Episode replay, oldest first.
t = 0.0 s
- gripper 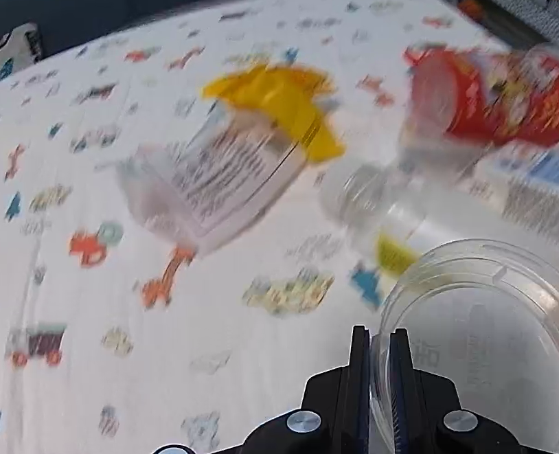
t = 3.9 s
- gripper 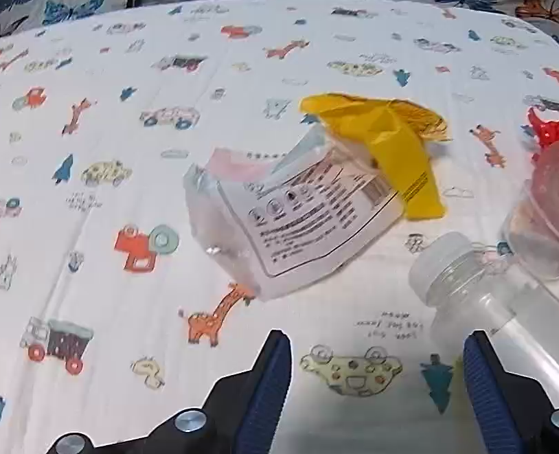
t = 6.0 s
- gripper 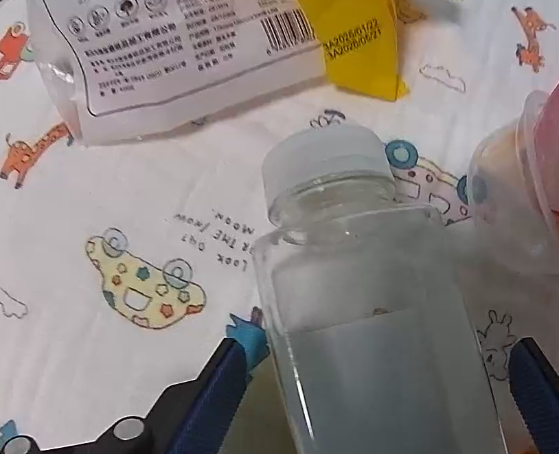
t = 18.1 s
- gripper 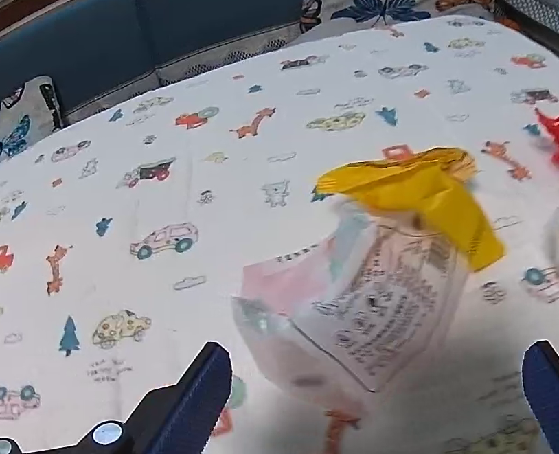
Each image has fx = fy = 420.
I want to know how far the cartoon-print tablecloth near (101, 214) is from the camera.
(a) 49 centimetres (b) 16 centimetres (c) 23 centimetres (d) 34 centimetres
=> (d) 34 centimetres
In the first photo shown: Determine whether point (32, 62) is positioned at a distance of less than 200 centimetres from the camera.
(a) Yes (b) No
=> (a) Yes
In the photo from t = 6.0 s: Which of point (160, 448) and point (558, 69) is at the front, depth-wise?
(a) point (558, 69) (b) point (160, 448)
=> (b) point (160, 448)
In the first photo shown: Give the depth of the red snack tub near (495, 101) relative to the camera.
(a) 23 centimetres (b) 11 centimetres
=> (a) 23 centimetres
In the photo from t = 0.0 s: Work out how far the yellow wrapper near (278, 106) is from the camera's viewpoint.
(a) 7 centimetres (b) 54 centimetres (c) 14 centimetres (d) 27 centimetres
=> (d) 27 centimetres
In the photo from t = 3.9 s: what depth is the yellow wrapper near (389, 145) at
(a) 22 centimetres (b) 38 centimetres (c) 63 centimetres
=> (a) 22 centimetres
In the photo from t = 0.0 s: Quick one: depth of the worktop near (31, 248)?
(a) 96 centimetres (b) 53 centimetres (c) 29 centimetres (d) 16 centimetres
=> (c) 29 centimetres
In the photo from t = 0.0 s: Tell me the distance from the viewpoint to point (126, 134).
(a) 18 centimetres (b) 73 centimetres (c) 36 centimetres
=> (c) 36 centimetres
